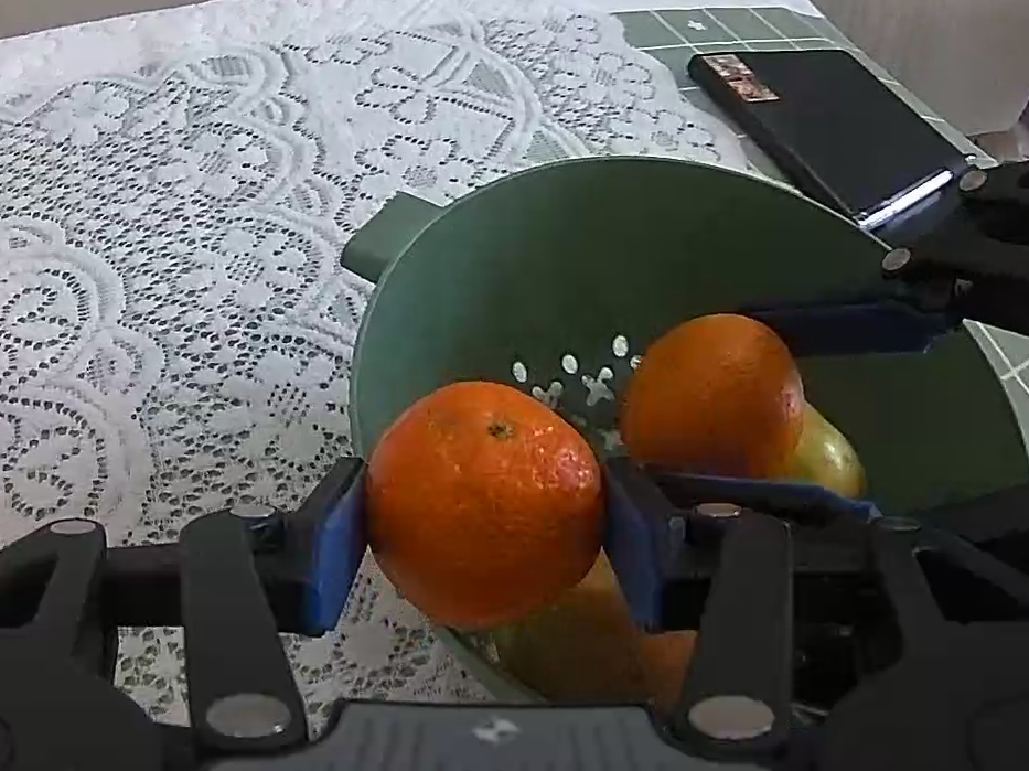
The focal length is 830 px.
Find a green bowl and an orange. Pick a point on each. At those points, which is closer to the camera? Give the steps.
Green bowl: at (540, 284), depth ≈ 27.7 cm
Orange: at (485, 507), depth ≈ 12.7 cm
Compare the depths: 12.7 < 27.7
Answer: orange
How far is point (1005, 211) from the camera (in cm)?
15.4
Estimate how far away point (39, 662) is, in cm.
5.9
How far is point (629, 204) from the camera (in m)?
0.277
